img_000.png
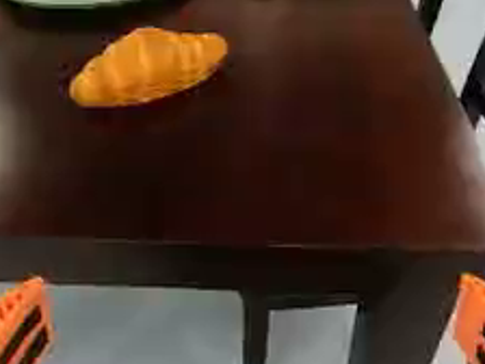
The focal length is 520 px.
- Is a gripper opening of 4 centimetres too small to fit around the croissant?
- Yes
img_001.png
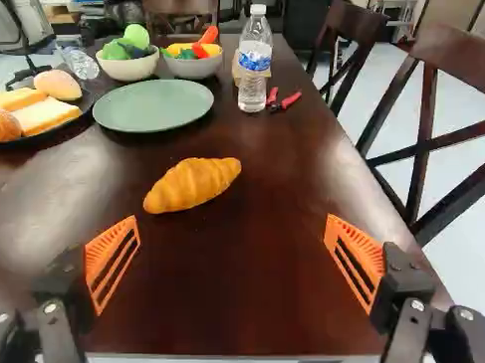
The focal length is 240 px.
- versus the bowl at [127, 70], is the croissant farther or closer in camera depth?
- Closer
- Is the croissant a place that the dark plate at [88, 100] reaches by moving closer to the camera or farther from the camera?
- Closer
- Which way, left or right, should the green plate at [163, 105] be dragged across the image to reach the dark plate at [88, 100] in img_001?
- Left
